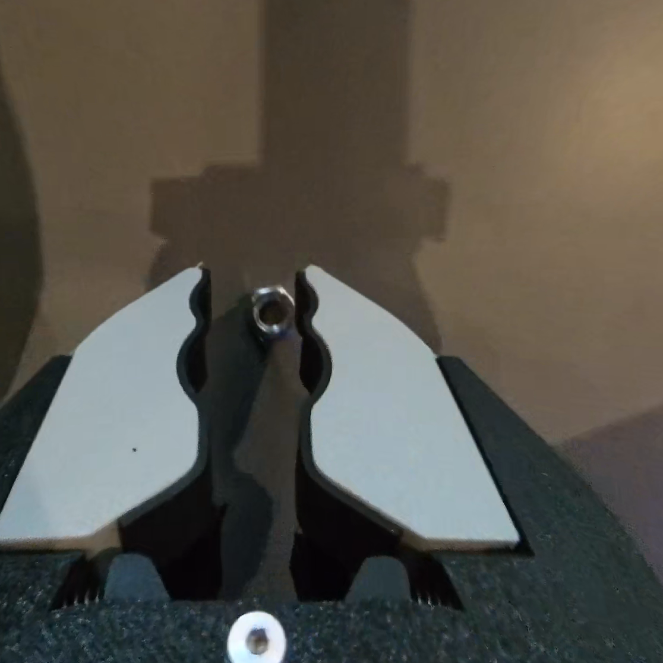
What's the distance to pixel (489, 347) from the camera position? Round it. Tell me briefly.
The estimated depth of pixel (489, 347) from the camera is 17cm.
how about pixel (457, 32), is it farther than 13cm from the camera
yes
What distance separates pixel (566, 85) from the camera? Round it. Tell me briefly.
Pixel (566, 85) has a depth from the camera of 17cm.
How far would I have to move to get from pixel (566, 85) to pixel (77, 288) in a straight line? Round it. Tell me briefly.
Measured point to point, pixel (566, 85) and pixel (77, 288) are 18cm apart.
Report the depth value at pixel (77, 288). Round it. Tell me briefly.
The distance between the lens and pixel (77, 288) is 15cm.
